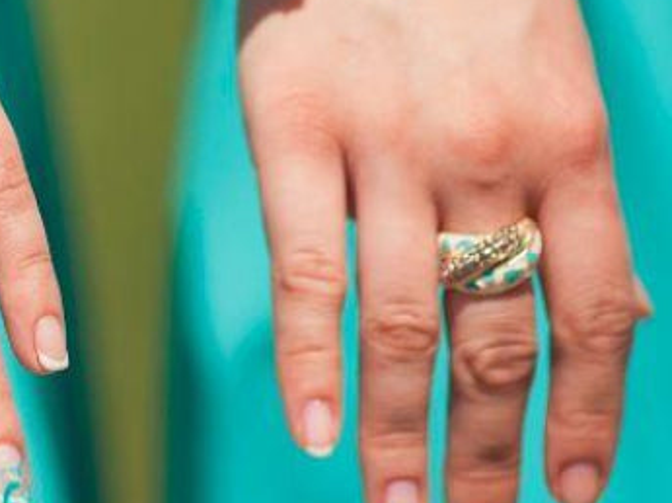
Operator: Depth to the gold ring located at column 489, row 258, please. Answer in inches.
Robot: approx. 21.3 in
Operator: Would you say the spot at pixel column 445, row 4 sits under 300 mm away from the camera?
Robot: nope
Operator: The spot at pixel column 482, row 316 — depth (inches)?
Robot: approx. 21.5 in
